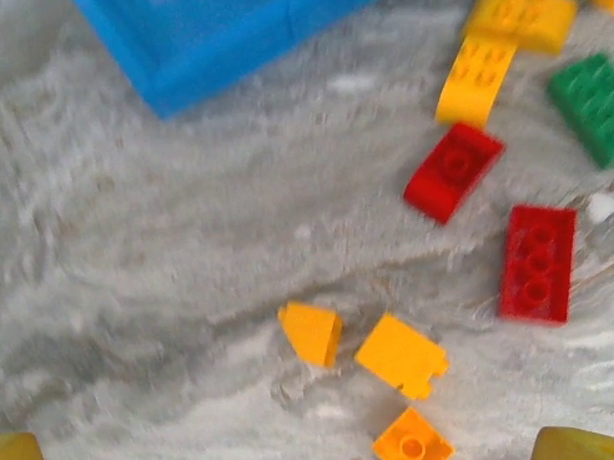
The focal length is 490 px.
Does the red lego @ (461, 160) fit in 6 centimetres of space side to side? (yes/no)
Yes
What's the end-to-end length of the red lego @ (461, 160)? (in cm) A rough figure will do. Write numbers in words.
Six centimetres
how far away is the orange-yellow brick @ (411, 446) from the green brick @ (602, 107)
(in cm) A rough figure will do. Write numbers in words.
Twenty-two centimetres
